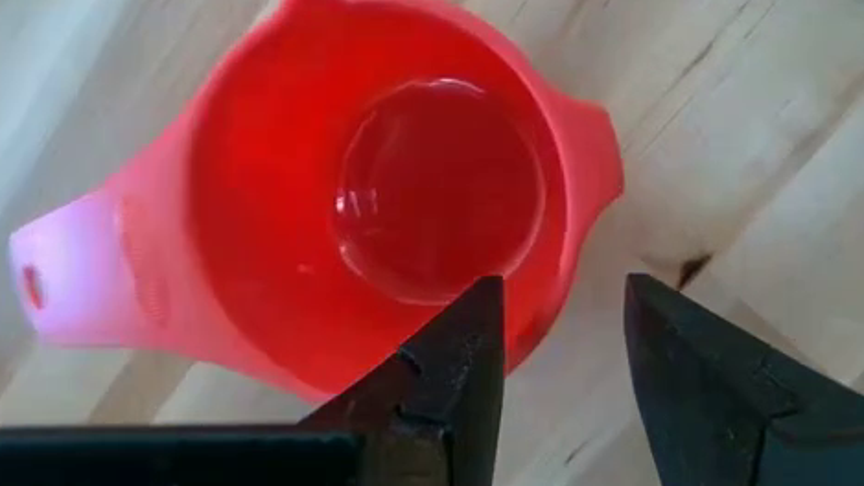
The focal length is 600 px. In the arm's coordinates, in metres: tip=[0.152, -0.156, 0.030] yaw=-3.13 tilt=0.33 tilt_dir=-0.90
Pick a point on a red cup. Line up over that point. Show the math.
Red cup: pixel (374, 205)
Going straight down, the gripper lands at: (593, 251)
Gap right in the picture ≈ -0.057 m
Gap up in the picture ≈ 0.011 m
Picture right, in the arm's axes = (cos(yaw), sin(yaw)) = (cos(-3.13), sin(-3.13)) = (-1.000, -0.012)
Picture up, in the arm's axes = (-sin(yaw), cos(yaw)) = (0.012, -1.000)
Move = gap right × picture right + gap up × picture up = -0.057 × (-1.000, -0.012) + 0.011 × (0.012, -1.000) = (0.057, -0.010) m
Goal = tip + move = (0.152, -0.156) + (0.057, -0.010) = (0.209, -0.166) m
Length of the move = √(0.057² + (-0.010)²) = 0.058 m
Already lined up (within 0.02 m)? 0.058 ≥ 0.02, so no
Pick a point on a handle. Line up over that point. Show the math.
Handle: pixel (69, 278)
Going straight down, the gripper lands at: (593, 251)
Gap right in the picture ≈ -0.114 m
Gap up in the picture ≈ -0.003 m
Picture right, in the arm's axes = (cos(yaw), sin(yaw)) = (cos(-3.13), sin(-3.13)) = (-1.000, -0.012)
Picture up, in the arm's axes = (-sin(yaw), cos(yaw)) = (0.012, -1.000)
Move = gap right × picture right + gap up × picture up = -0.114 × (-1.000, -0.012) + (-0.003) × (0.012, -1.000) = (0.114, 0.004) m
Goal = tip + move = (0.152, -0.156) + (0.114, 0.004) = (0.266, -0.152) m
Length of the move = √(0.114² + 0.004²) = 0.114 m
Already lined up (within 0.02 m)? 0.114 ≥ 0.02, so no
